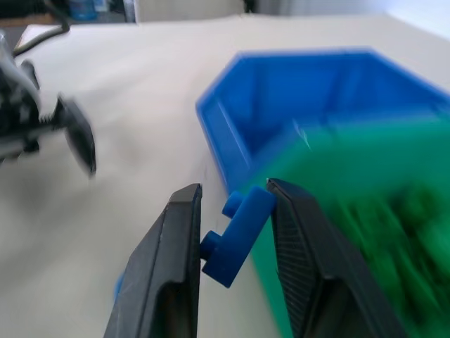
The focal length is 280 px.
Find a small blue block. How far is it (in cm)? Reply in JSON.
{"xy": [226, 251], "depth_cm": 8.4}
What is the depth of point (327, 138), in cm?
14.9
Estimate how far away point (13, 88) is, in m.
0.185
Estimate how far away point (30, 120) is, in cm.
19.9
